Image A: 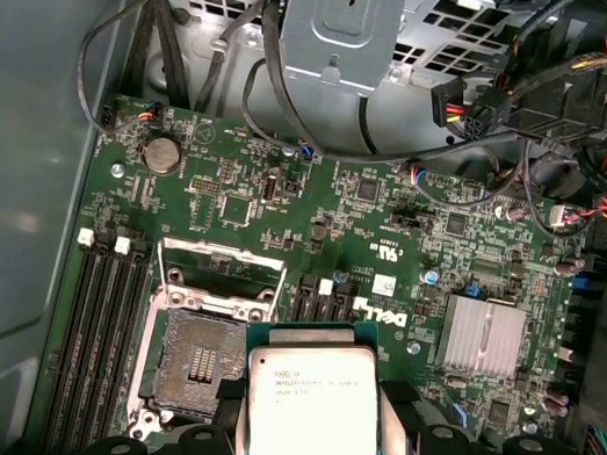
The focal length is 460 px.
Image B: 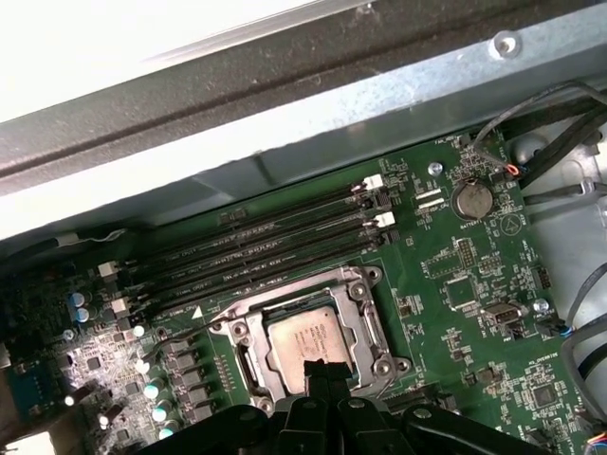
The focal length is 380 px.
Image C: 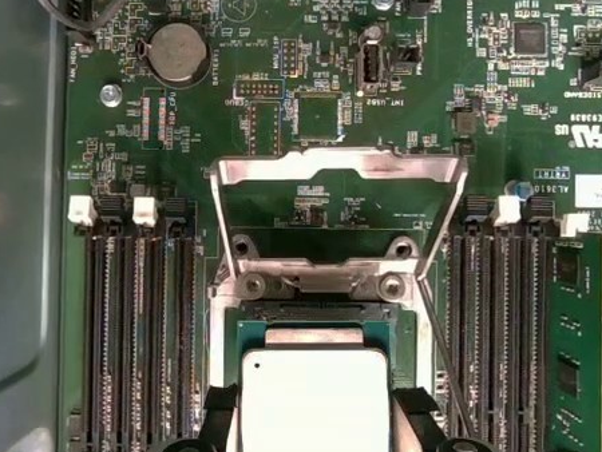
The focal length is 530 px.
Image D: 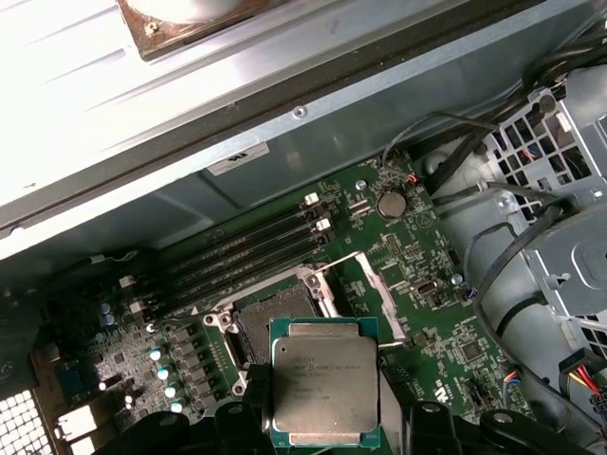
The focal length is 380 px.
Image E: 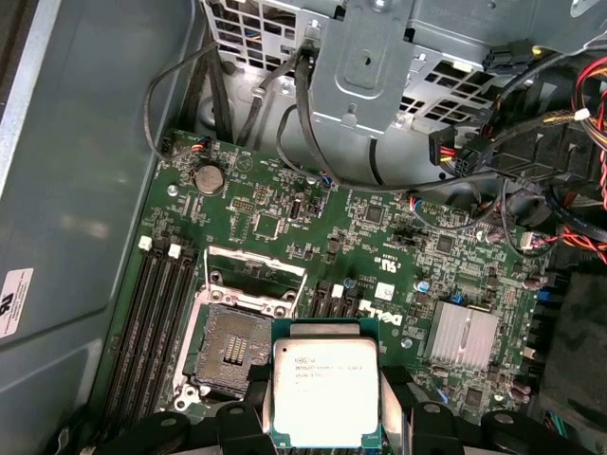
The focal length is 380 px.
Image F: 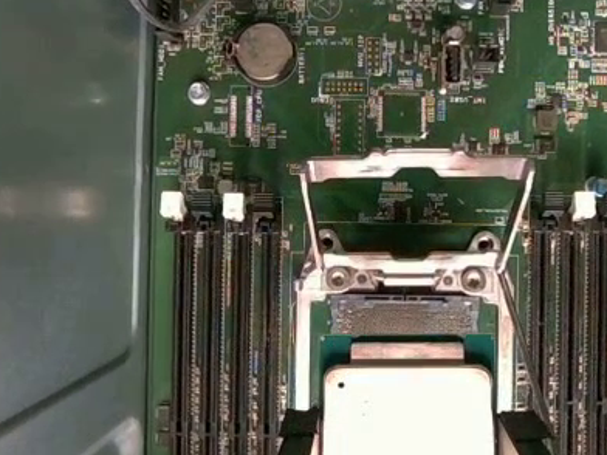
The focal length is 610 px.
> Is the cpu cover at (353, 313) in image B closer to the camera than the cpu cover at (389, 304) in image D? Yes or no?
yes
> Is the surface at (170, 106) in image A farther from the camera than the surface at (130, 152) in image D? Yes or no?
yes
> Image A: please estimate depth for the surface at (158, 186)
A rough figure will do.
0.27 m
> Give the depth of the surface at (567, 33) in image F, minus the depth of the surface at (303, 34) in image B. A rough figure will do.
0.14 m
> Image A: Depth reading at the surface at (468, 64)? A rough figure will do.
0.27 m
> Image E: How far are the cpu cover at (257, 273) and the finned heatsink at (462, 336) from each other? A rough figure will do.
0.16 m
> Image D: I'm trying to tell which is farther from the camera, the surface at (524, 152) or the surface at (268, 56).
the surface at (268, 56)
